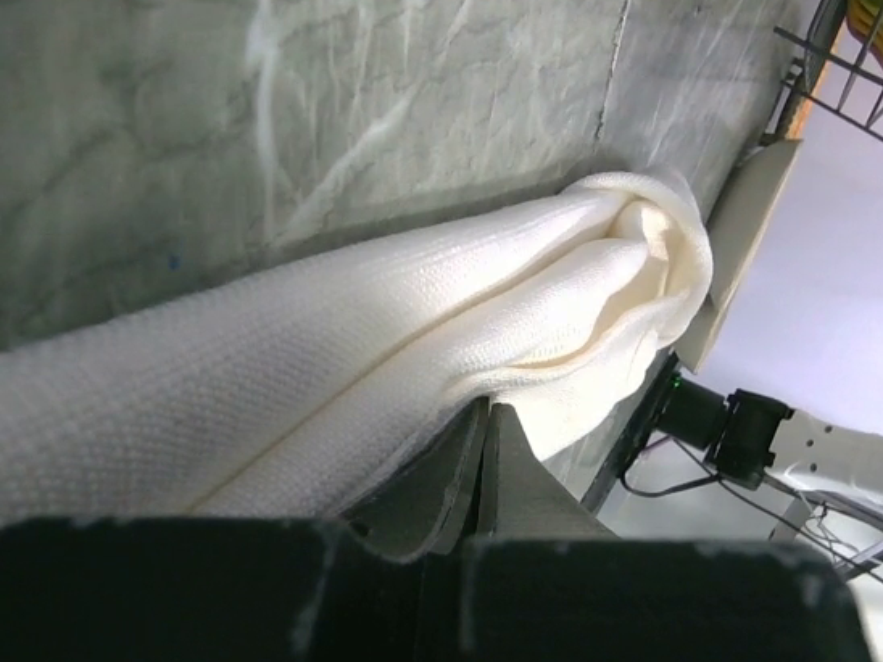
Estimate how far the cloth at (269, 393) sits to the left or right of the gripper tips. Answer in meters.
left by 0.023
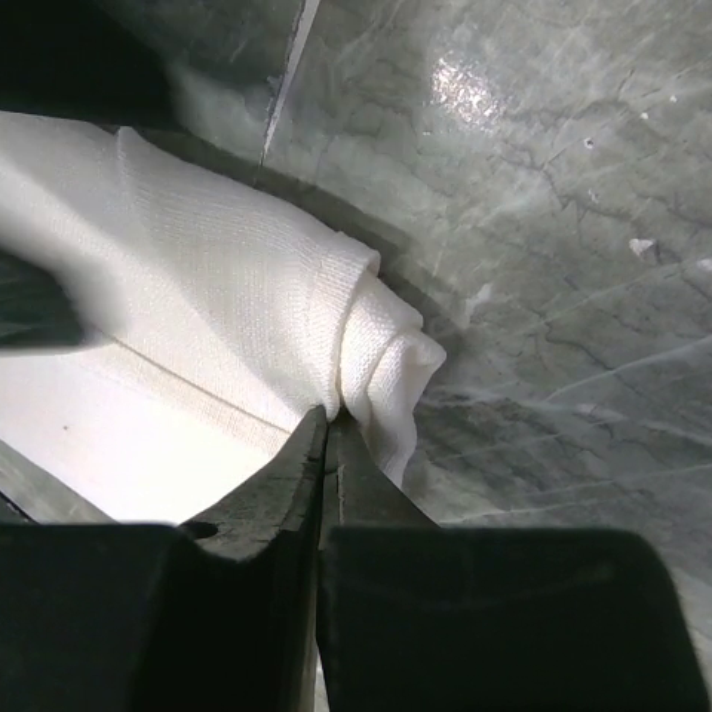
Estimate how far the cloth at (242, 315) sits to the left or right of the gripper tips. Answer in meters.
left by 0.019
